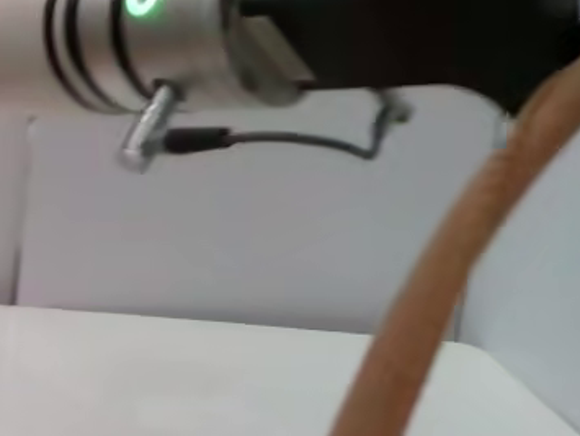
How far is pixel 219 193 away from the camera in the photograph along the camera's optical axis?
32.93 inches

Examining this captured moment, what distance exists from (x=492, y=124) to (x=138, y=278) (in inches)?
13.35

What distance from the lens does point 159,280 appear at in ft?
2.75

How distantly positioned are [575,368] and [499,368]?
105 millimetres

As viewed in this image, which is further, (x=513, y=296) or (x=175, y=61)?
(x=513, y=296)

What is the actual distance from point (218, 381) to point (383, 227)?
249 millimetres

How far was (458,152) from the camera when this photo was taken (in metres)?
0.88

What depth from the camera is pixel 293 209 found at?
85.4 cm

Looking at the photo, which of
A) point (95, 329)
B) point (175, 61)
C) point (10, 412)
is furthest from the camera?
point (95, 329)

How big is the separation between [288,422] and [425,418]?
0.11 metres

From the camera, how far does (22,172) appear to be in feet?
2.62

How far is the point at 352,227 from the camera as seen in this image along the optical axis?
87.0cm

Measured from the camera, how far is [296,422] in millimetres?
643

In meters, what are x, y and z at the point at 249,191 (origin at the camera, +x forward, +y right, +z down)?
(0.842, -0.034, -0.022)

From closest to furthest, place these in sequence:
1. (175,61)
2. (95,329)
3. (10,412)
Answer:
(175,61) → (10,412) → (95,329)

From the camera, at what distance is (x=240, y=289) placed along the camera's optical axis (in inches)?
33.78

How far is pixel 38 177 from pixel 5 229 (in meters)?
0.05

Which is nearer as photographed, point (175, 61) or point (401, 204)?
point (175, 61)

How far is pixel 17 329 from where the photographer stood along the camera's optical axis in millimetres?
744

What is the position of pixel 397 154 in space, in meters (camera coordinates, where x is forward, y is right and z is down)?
(0.866, 0.095, -0.056)

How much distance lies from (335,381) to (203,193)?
20.5 centimetres

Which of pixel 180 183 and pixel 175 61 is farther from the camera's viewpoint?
pixel 180 183

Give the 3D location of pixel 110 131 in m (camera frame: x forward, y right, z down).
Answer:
(0.804, -0.142, -0.068)
